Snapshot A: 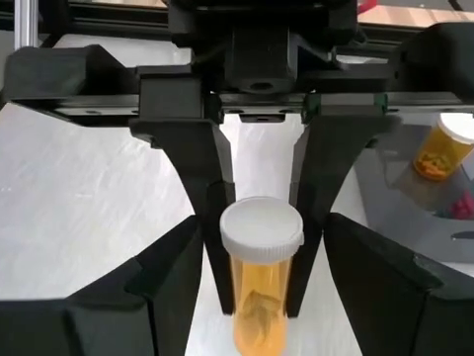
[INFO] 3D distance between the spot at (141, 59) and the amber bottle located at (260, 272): 43 centimeters
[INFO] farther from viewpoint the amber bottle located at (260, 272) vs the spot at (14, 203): the spot at (14, 203)
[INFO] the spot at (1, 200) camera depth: 31 centimeters
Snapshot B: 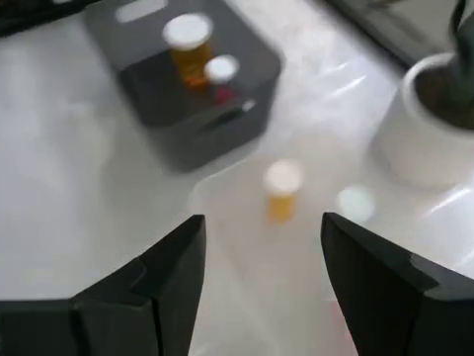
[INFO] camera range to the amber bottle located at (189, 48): 31 centimeters
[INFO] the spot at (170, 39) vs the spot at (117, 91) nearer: the spot at (170, 39)
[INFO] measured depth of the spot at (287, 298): 26 centimeters
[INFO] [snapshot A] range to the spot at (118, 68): 12 centimeters
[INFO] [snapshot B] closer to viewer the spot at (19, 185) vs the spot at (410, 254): the spot at (410, 254)
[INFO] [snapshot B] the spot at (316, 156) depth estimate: 32 centimeters
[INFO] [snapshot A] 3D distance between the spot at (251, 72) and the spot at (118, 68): 6 centimeters
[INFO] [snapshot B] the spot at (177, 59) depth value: 33 centimeters
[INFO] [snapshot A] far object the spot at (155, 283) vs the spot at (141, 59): the spot at (141, 59)
